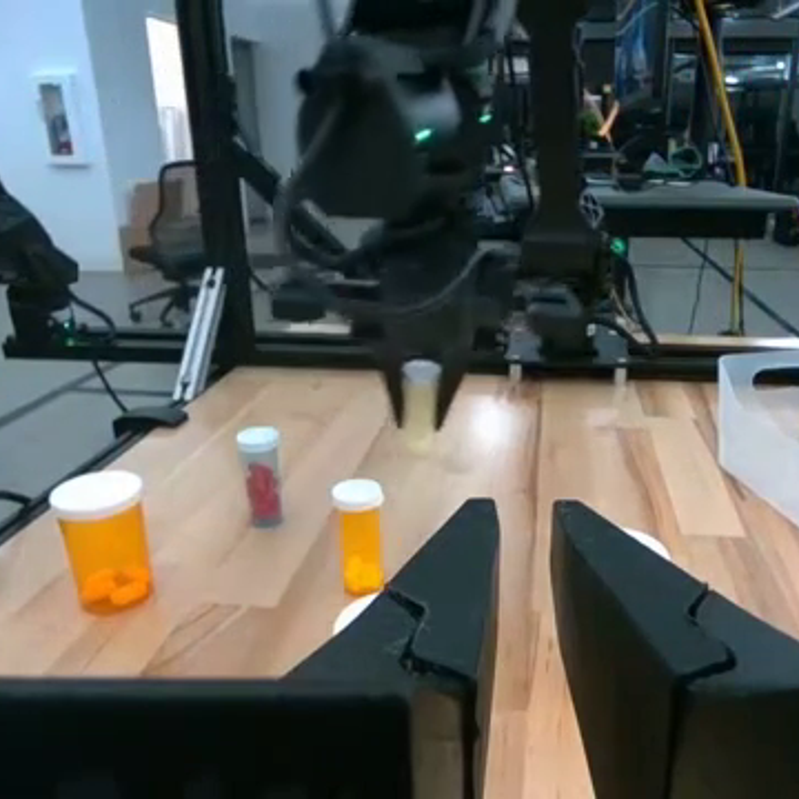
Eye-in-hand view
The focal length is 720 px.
Operator: Determine if the small pale-yellow medicine bottle at (418, 398) is positioned left of the end effector.
Robot: yes
Operator: How much more must the gripper move forward for its fingers to be level with the small pale-yellow medicine bottle at (418, 398)?
Robot: 34.0 centimetres
